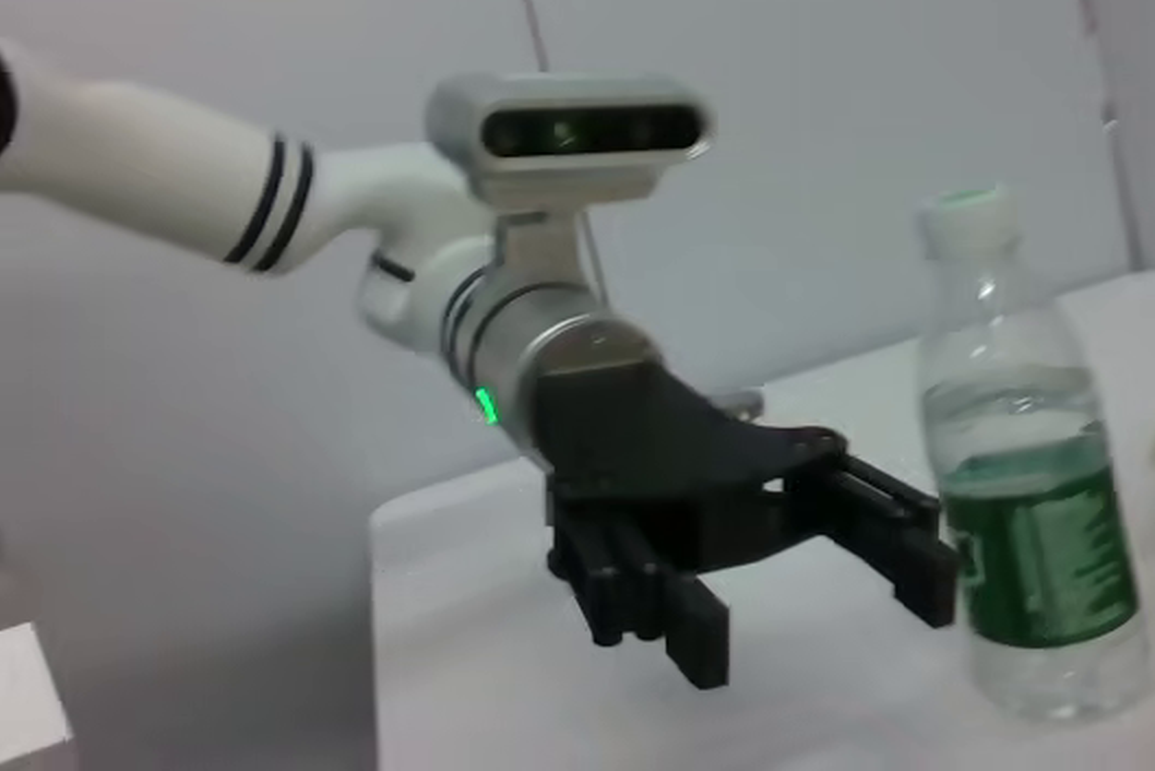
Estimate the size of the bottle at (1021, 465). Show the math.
True size ~ 17.5 cm
Edges: (967, 193), (1072, 718)
Apparent size = sqrt((1072 - 967)**2 + (718 - 193)**2) = 535 px
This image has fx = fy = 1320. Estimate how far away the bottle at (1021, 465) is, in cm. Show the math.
Distance from the camera = focal length * true size / apparent size = 1320 * 17.5 / 535 = 43.2 cm
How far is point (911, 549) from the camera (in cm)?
38.7
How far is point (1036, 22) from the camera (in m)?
0.960
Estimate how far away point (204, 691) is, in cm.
83.9
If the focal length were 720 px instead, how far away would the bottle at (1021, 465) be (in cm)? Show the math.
Distance from the camera = focal length * true size / apparent size = 720 * 17.5 / 535 = 23.6 cm
